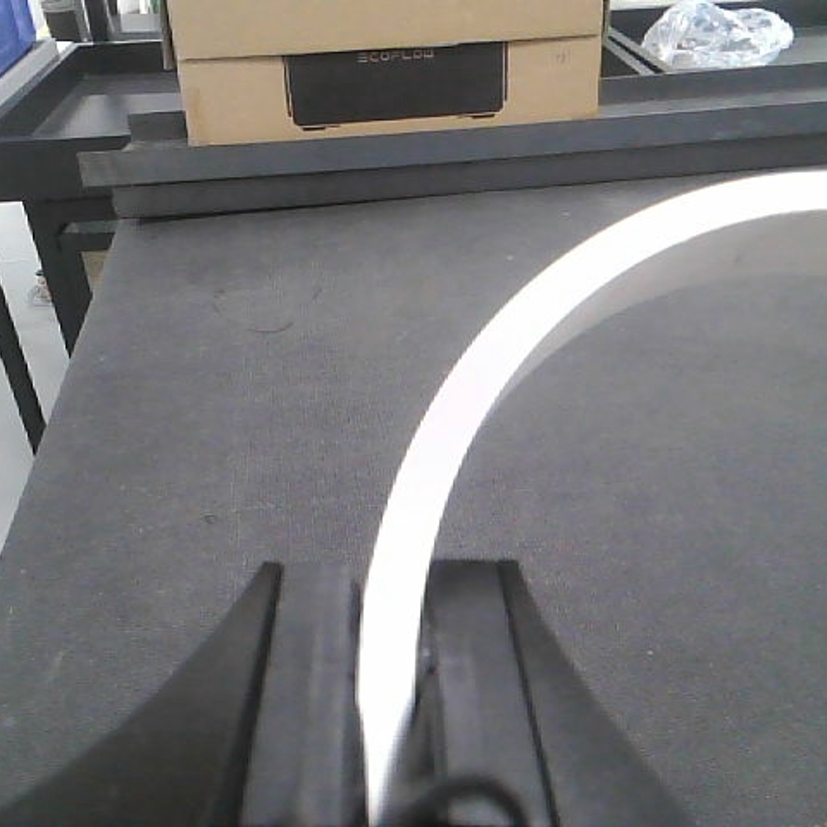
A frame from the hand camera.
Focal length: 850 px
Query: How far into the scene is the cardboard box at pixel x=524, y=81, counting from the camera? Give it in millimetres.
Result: Looks like 927 millimetres.
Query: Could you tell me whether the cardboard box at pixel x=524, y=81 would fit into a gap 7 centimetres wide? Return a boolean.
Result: False
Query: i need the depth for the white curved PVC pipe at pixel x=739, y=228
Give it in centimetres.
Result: Depth: 12.3 centimetres.
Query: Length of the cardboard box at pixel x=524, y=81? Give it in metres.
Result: Around 0.449 metres, longest side.
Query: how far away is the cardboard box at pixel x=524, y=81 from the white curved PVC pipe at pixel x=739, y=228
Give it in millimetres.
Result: Best guess: 865 millimetres.
